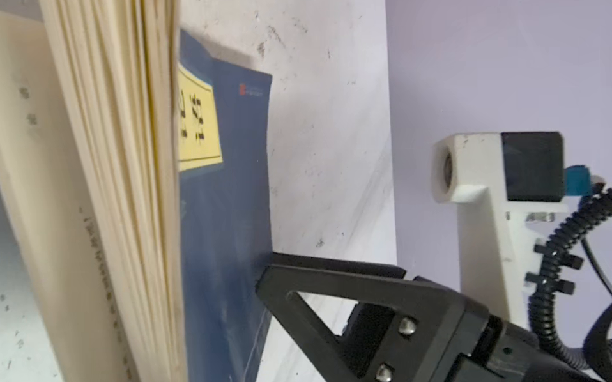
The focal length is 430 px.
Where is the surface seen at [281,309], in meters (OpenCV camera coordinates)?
(-0.013, 0.052, 0.207)

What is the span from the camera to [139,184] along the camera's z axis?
0.241 ft

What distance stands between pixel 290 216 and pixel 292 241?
1.7 cm

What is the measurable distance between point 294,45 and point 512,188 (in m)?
0.155

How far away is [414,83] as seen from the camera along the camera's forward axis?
1.827 ft

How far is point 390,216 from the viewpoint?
511 mm

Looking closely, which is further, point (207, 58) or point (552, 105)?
point (552, 105)

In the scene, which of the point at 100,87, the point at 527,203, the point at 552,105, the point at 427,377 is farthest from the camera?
the point at 552,105

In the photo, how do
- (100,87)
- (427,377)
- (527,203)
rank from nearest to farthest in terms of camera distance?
(100,87) → (427,377) → (527,203)

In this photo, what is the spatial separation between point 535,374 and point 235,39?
202mm

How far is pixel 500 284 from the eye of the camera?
0.722ft

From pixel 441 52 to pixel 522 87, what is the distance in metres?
0.084

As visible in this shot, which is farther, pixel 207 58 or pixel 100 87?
pixel 207 58

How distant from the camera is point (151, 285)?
76 mm

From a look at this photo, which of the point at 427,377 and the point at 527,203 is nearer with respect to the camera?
the point at 427,377

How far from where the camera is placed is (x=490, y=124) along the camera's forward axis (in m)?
0.536

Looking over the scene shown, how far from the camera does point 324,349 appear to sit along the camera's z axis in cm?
20.1

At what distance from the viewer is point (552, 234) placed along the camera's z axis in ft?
0.749

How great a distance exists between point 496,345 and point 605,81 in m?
0.389

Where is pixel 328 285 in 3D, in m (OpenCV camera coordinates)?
(0.007, 0.040, 0.204)

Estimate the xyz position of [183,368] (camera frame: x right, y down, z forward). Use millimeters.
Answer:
(-23, 32, 78)

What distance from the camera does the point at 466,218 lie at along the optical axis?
241 millimetres
